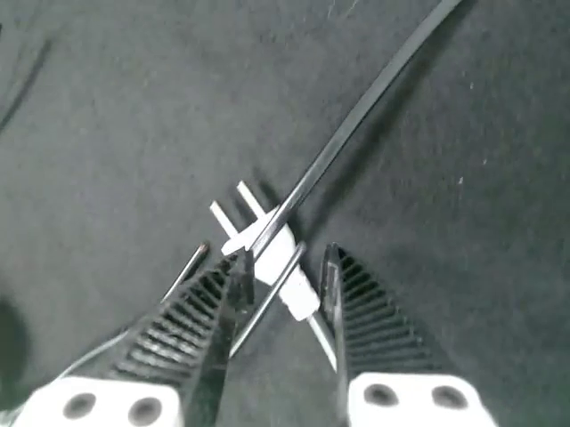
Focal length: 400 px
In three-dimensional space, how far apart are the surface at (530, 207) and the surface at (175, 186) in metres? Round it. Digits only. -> 0.12
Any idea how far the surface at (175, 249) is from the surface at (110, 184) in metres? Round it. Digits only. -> 0.04
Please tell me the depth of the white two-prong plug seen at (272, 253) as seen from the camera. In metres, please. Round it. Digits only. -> 0.15
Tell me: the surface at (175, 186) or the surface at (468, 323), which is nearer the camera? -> surface at (468, 323)
